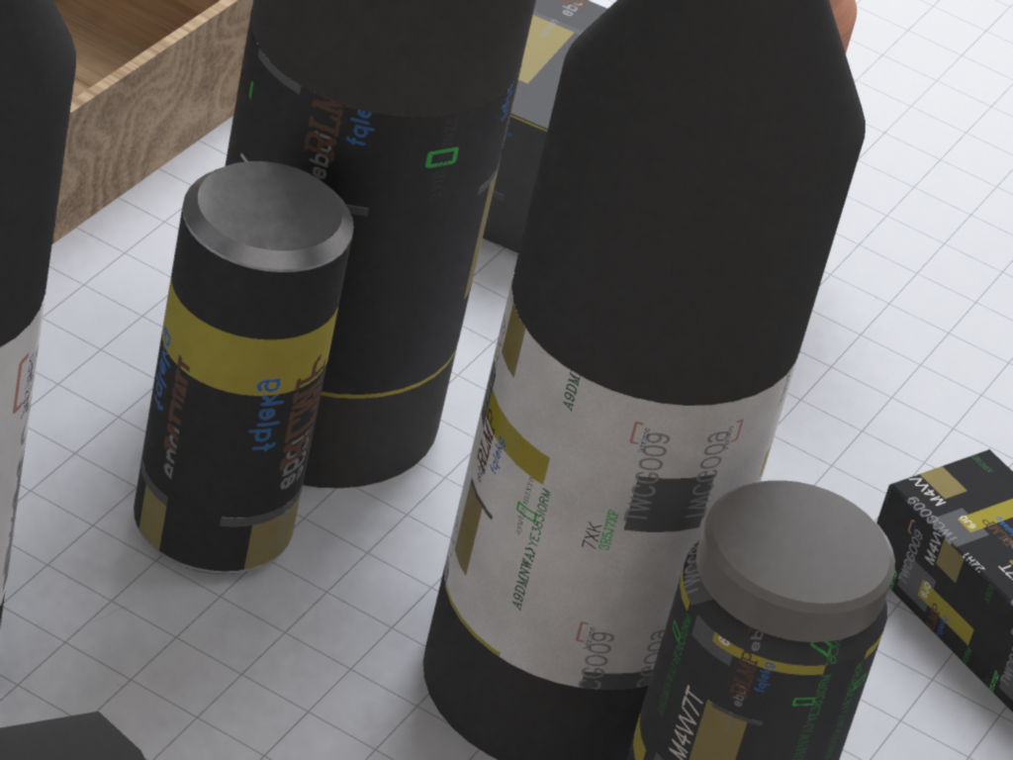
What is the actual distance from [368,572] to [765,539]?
20.9 cm

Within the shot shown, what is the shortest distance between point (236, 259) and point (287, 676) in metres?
0.141

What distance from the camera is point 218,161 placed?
4.469ft

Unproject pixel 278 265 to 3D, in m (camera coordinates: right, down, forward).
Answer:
(-0.069, -0.035, 1.105)

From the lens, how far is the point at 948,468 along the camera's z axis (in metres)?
1.241

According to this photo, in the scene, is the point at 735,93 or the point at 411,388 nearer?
the point at 735,93

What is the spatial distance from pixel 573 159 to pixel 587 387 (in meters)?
0.071

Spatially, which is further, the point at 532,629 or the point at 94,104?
the point at 94,104

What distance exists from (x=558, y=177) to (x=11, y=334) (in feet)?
0.524

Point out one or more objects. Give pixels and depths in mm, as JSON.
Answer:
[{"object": "jar", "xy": [769, 629], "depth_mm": 1020}]

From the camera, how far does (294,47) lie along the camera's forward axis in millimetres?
1133

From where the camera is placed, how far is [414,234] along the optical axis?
1.168 m

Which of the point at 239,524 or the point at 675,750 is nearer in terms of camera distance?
the point at 675,750

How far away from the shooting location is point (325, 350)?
114.6 centimetres

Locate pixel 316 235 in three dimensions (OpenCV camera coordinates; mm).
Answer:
(-58, -44, 1115)

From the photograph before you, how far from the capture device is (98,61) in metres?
1.392

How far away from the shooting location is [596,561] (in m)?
1.088

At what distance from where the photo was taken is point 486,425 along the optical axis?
1.100 meters
